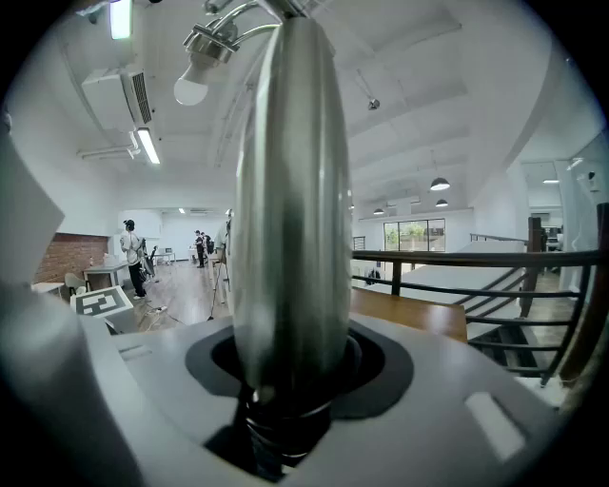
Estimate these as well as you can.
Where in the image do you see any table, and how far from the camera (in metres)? 415,315, 0.57 metres
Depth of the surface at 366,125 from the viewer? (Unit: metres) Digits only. 2.60
